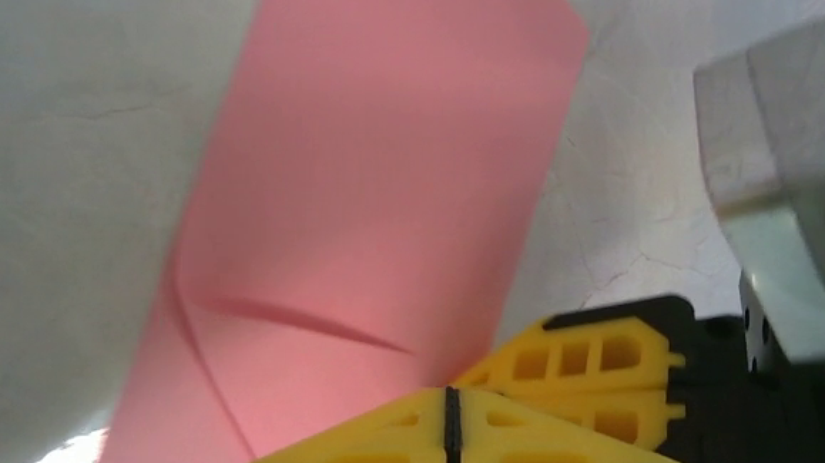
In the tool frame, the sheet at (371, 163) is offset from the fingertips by 18 mm left, 26 mm up and 50 mm forward.
